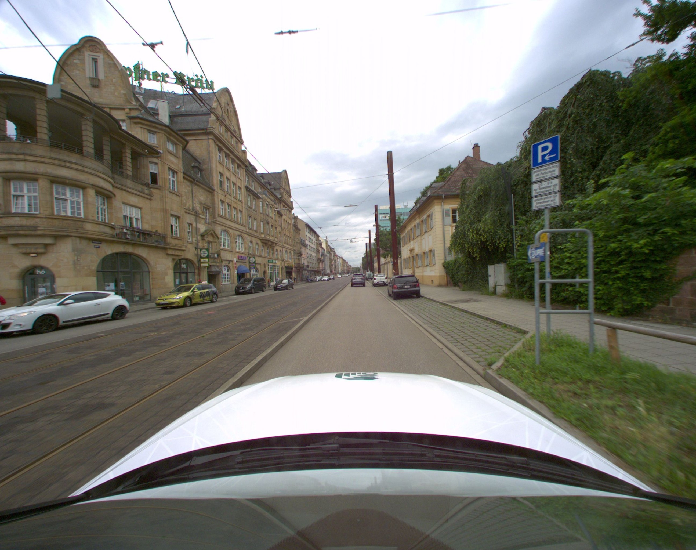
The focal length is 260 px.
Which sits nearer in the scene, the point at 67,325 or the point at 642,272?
the point at 642,272

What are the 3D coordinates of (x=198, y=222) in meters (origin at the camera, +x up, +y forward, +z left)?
(5.32, 27.64, 16.37)

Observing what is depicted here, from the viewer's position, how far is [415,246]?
1138 inches

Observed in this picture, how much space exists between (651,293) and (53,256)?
2538 centimetres

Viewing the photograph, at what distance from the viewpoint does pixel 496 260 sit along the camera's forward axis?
488 inches

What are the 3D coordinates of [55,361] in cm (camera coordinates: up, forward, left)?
(-168, 501, 573)

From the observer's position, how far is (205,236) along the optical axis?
28.5m

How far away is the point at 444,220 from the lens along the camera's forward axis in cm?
2162

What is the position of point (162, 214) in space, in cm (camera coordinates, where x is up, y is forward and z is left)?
(484, 2174, 1591)

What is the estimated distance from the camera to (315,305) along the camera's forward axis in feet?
40.3

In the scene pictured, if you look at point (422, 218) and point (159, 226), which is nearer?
point (159, 226)

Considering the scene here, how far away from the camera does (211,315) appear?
10769mm

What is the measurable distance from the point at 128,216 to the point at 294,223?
51.7m

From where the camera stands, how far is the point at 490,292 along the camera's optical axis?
1240 centimetres

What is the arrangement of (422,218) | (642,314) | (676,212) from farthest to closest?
(422,218) > (642,314) > (676,212)

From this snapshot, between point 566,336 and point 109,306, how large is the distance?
52.1ft

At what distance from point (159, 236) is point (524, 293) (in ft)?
83.9

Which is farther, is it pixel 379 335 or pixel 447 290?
pixel 447 290

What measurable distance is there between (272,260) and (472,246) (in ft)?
134

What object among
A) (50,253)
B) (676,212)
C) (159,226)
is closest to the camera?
(676,212)

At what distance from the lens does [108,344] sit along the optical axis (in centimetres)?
628

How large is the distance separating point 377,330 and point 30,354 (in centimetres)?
786

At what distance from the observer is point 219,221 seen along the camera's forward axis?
3178 centimetres
